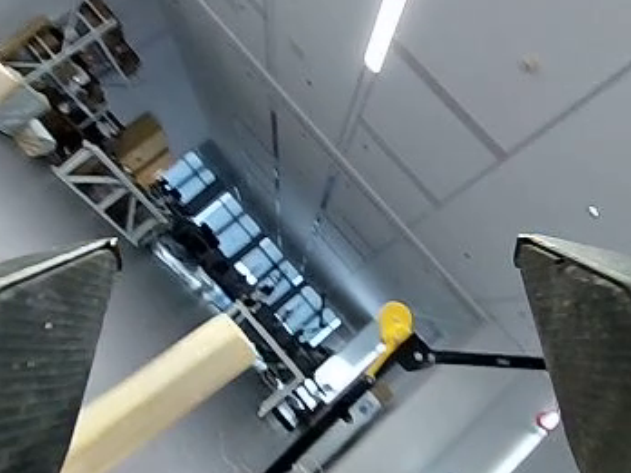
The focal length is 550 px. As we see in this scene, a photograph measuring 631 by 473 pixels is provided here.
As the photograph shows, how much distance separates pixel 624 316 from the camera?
6.8 cm

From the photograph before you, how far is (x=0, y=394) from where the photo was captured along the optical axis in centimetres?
6.6

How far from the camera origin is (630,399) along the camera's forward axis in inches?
2.65

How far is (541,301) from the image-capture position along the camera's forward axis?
0.307 ft

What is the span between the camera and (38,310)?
0.07 metres

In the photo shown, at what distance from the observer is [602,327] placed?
7.3cm

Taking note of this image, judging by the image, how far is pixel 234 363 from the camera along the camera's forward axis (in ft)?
0.87

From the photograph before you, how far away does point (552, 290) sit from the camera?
89mm
